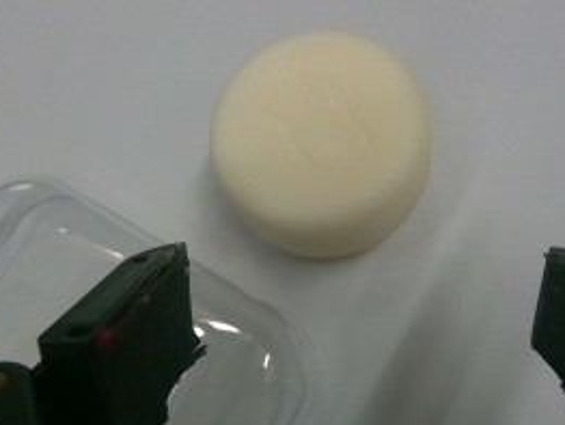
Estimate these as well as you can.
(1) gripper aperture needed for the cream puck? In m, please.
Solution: 0.063m
